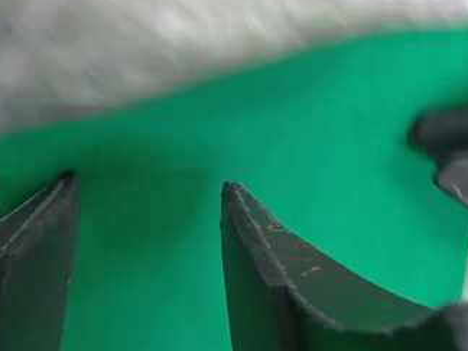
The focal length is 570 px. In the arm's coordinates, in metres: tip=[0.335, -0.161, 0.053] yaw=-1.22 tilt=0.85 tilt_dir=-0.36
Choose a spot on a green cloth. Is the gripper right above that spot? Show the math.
Green cloth: at (306, 127)
Where the gripper would land: (86, 156)
Error right in the picture ≈ 0.090 m
Error up in the picture ≈ -0.003 m
Picture right, in the arm's axes = (cos(yaw), sin(yaw)) = (cos(-1.22), sin(-1.22)) = (0.344, -0.939)
Picture up, in the arm's axes = (-sin(yaw), cos(yaw)) = (0.939, 0.344)
Move = error right × picture right + error up × picture up = 0.090 × (0.344, -0.939) + (-0.003) × (0.939, 0.344) = (0.028, -0.086) m
Goal = tip + move = (0.335, -0.161) + (0.028, -0.086) = (0.363, -0.247) m
Length of the move = √(0.028² + (-0.086)²) = 0.090 m
Lined up (within 0.02 m)? 0.090 ≥ 0.02, so no
